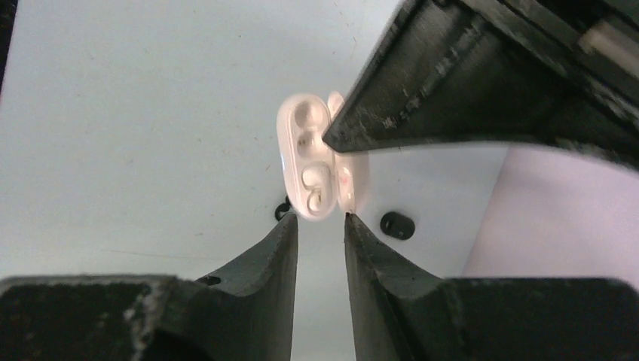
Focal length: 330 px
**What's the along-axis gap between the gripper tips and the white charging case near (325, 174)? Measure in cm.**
2.6 cm

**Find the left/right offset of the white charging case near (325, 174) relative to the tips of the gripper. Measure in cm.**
Right 0.2 cm

